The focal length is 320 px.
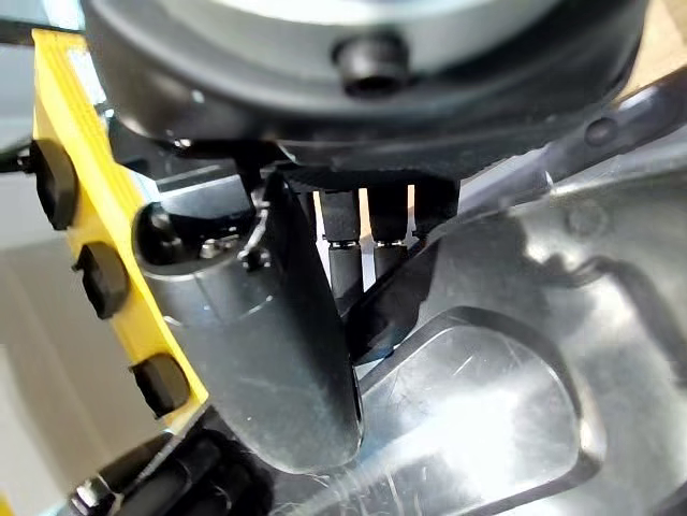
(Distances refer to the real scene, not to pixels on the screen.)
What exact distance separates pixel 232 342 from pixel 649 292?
12.7 cm

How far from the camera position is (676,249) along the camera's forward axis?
0.315ft

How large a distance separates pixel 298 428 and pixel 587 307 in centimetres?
10.5

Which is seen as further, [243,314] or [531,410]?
[531,410]

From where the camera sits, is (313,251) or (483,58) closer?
(483,58)

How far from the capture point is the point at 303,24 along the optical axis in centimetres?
4.6

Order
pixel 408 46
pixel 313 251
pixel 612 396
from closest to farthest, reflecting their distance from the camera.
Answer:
1. pixel 408 46
2. pixel 313 251
3. pixel 612 396

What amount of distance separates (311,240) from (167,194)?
0.029 m

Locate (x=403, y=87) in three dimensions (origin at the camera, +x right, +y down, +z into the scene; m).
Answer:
(0.010, -0.028, 0.051)

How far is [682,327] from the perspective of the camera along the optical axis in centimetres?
10.3

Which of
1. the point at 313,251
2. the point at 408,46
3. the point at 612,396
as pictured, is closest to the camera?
the point at 408,46

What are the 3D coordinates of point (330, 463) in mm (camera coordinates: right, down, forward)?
(-3, 54, 90)

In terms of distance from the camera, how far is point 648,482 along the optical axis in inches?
4.09

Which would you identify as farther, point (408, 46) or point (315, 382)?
point (315, 382)

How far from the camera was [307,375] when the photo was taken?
7.4cm

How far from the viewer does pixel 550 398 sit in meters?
0.118

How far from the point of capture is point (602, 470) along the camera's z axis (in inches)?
4.35

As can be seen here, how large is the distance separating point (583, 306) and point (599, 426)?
0.140 ft

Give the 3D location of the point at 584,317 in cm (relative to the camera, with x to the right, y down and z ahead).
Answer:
(8.5, 1.7, 11.3)

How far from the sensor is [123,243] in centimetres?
61.5

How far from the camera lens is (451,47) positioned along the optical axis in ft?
0.154

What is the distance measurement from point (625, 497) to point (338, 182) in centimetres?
14.4

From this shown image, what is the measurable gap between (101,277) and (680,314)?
785 millimetres
